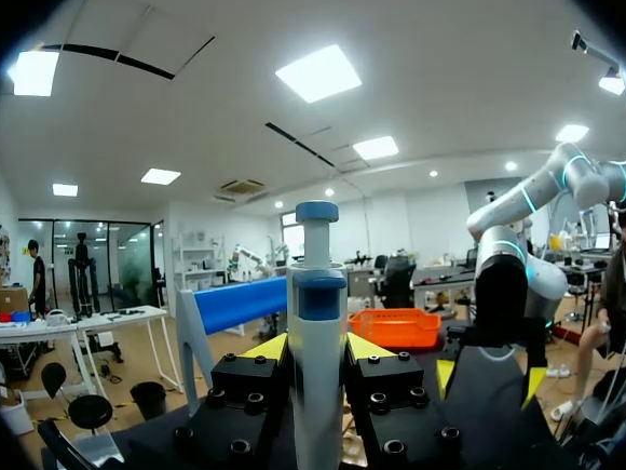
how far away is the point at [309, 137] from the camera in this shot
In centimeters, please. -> Somewhere near 290.7cm.
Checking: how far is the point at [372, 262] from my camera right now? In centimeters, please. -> The camera is 493.0cm from the point at [372, 262].
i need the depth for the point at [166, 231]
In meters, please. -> Close to 4.283m.
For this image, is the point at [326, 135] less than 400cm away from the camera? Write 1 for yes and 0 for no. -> 1
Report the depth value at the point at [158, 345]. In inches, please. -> 94.5in from the camera.
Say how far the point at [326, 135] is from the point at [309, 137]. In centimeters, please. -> That's roughly 23.3cm.
